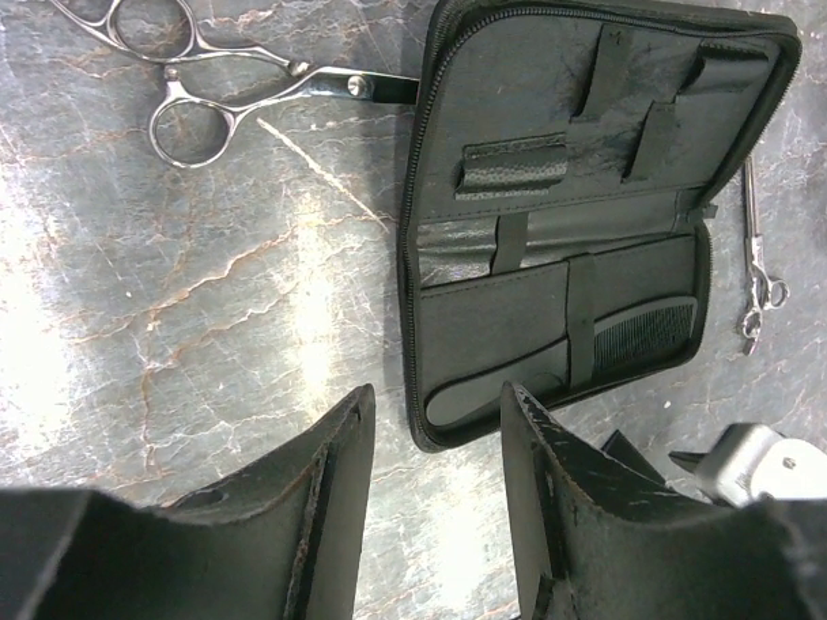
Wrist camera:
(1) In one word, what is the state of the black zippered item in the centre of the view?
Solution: Open
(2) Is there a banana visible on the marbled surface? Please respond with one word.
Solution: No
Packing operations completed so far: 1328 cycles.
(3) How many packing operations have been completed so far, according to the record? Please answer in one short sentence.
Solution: A total of 1328 cycles have been completed.
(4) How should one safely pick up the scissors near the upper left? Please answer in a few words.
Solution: Grasp the handles, avoiding the blades.
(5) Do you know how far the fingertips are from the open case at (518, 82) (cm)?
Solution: 13.3 cm.
